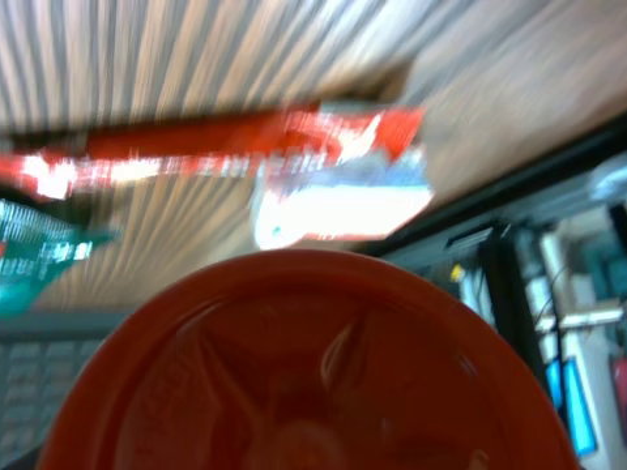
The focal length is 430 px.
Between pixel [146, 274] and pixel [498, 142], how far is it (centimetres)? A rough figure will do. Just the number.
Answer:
30
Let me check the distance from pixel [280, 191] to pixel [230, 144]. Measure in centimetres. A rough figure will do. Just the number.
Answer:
3
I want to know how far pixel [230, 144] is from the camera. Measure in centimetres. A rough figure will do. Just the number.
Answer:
15
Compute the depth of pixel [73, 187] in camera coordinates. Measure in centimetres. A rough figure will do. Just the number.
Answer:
19
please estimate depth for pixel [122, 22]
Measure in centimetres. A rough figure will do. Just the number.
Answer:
10
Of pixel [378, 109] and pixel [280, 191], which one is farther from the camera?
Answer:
pixel [280, 191]
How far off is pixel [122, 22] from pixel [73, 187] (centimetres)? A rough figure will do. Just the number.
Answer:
11
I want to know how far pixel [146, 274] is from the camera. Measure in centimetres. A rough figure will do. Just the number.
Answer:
37
